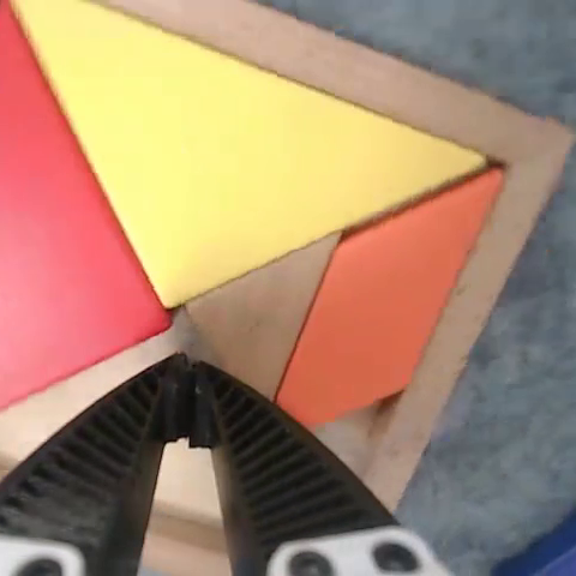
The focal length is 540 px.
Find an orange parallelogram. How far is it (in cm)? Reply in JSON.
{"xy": [388, 301], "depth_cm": 11.2}
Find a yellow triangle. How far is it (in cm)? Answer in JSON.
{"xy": [220, 168], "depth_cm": 10.7}
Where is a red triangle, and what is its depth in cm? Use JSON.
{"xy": [17, 276], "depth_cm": 11.2}
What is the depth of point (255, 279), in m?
0.11
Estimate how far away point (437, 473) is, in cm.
13.4
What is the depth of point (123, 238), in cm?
11.0
